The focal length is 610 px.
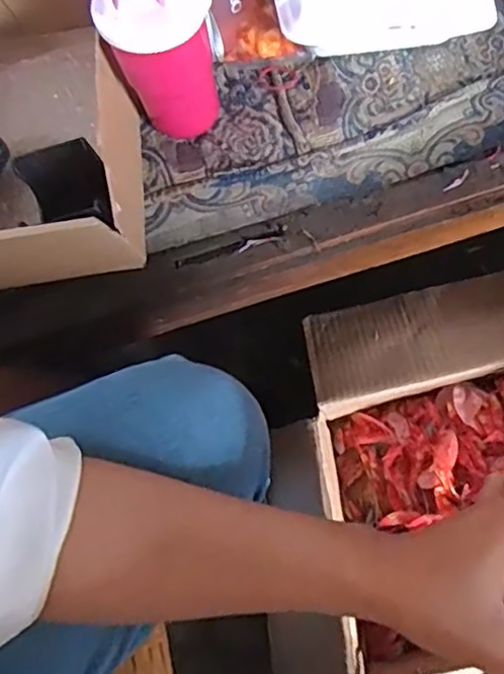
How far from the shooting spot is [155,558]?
0.330 metres

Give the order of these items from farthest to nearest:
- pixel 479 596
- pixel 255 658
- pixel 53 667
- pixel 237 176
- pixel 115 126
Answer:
pixel 255 658, pixel 237 176, pixel 115 126, pixel 53 667, pixel 479 596

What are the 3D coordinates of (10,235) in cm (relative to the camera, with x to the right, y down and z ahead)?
(-15.2, -6.9, 40.6)

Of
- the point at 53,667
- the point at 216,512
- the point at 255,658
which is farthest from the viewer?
the point at 255,658

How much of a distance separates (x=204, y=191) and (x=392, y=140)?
166 mm

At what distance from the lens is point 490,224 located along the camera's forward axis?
22.44 inches

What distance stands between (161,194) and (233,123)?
0.089m

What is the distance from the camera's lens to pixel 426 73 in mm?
490

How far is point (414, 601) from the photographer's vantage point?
32.1 centimetres

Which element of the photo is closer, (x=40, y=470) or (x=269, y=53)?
(x=40, y=470)

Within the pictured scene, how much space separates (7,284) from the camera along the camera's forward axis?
0.493 meters

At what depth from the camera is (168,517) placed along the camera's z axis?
0.340 m

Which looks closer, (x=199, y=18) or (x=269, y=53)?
(x=199, y=18)

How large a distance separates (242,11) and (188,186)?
0.170m

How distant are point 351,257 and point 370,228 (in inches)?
1.95

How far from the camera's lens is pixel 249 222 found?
1.756 ft

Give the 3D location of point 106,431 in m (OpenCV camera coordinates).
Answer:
(-0.078, 0.047, 0.373)

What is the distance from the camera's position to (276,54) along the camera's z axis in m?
0.519

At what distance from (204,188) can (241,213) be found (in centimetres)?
4.1

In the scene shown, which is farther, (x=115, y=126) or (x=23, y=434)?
(x=115, y=126)

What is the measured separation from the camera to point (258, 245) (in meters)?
0.528

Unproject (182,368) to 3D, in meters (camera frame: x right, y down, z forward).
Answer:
(-0.043, 0.016, 0.424)

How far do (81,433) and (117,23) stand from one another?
26.3 cm
